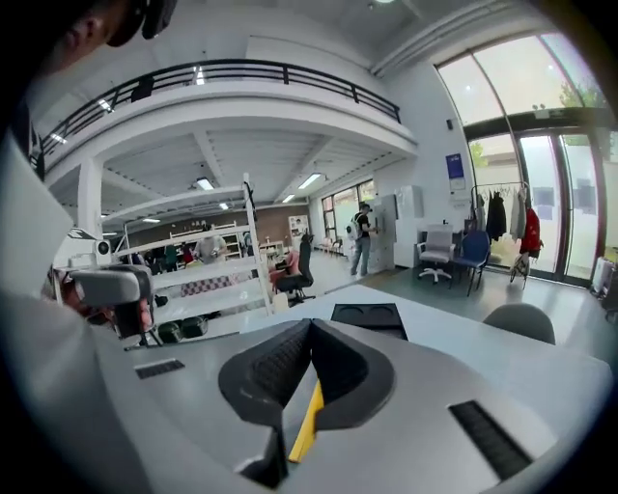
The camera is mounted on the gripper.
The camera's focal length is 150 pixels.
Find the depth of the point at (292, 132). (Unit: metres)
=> 2.004 m
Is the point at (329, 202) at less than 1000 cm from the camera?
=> yes
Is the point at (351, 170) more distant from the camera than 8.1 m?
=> no
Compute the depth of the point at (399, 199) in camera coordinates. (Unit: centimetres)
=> 283.1 cm
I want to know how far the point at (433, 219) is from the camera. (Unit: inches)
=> 98.9 in
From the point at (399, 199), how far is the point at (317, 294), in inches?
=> 107.0 in
